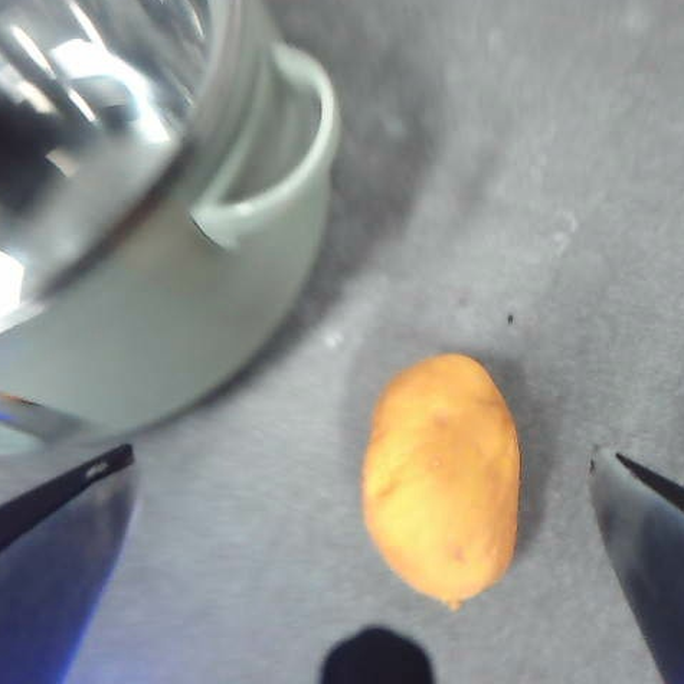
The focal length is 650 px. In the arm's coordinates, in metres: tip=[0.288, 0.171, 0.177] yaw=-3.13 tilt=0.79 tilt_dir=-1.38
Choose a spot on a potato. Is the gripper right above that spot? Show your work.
Potato: at (442, 475)
Going straight down, the gripper lands at: (416, 527)
Error right in the picture ≈ 0.010 m
Error up in the picture ≈ 0.018 m
Picture right, in the arm's axes = (cos(yaw), sin(yaw)) = (cos(-3.13), sin(-3.13)) = (-1.000, -0.012)
Picture up, in the arm's axes = (-sin(yaw), cos(yaw)) = (0.012, -1.000)
Move = error right * picture right + error up * picture up = 0.010 * (-1.000, -0.012) + 0.018 * (0.012, -1.000) = (-0.010, -0.018) m
Goal = tip + move = (0.288, 0.171) + (-0.010, -0.018) = (0.278, 0.153) m
Length of the move = sqrt((-0.010)^2 + (-0.018)^2) = 0.021 m
Lined up (within 0.02 m)? 0.021 >= 0.02, so no
